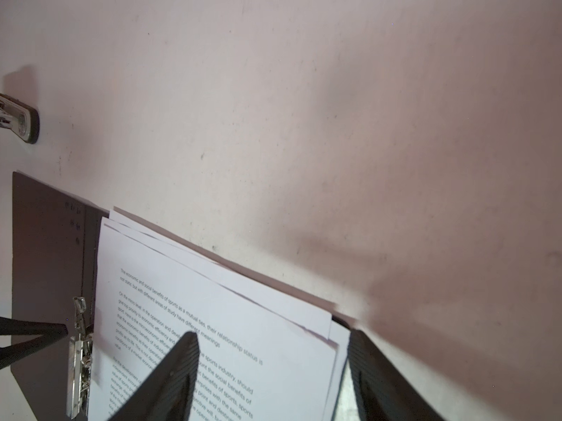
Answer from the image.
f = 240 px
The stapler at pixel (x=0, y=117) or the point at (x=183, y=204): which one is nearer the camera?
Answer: the point at (x=183, y=204)
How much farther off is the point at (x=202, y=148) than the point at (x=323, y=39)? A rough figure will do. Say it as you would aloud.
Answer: four centimetres
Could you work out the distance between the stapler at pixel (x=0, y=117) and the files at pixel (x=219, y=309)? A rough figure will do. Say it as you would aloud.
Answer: thirty-six centimetres
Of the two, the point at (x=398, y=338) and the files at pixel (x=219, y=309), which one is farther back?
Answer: the files at pixel (x=219, y=309)
